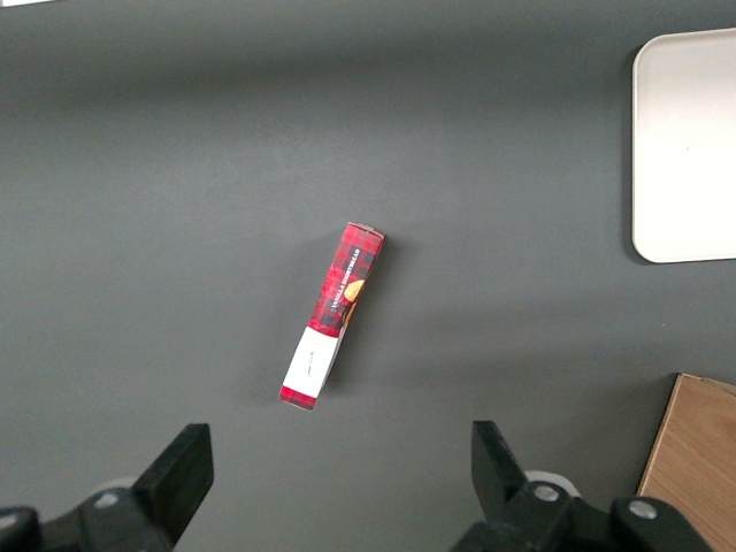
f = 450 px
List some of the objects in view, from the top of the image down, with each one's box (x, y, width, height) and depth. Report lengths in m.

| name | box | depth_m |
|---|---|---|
| white plastic tray | [632, 29, 104, 233] | 0.522 |
| red shortbread box | [279, 223, 106, 188] | 0.475 |
| brown wooden box | [638, 374, 98, 178] | 0.508 |

